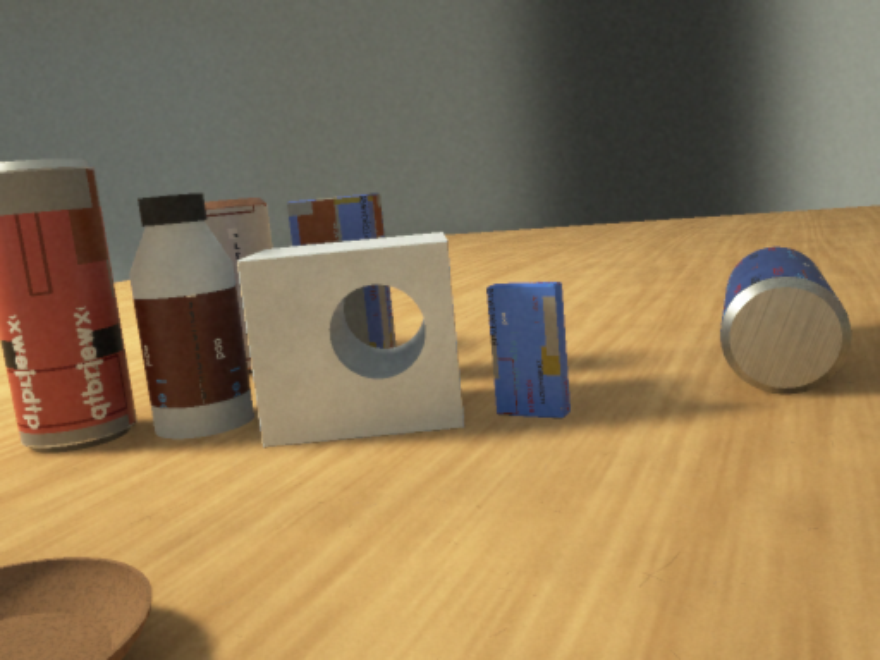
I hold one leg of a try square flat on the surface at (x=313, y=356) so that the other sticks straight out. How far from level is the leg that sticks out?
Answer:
0°
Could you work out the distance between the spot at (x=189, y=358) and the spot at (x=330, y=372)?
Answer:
7.3 cm
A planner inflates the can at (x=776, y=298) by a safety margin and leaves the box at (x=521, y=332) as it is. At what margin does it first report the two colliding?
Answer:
7.1 cm
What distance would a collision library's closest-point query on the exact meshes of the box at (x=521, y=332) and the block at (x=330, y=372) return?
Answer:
1.6 cm
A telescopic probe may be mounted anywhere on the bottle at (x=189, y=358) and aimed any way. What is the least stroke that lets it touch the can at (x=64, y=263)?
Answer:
1.0 cm
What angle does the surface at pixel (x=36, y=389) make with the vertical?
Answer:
0°
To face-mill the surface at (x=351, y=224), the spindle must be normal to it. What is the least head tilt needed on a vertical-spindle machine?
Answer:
90°
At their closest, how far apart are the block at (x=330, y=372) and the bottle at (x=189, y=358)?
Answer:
1.5 cm
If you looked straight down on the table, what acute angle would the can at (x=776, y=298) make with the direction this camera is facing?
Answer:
22°
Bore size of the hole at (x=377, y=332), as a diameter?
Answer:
4.1 cm
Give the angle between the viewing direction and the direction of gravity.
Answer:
80°
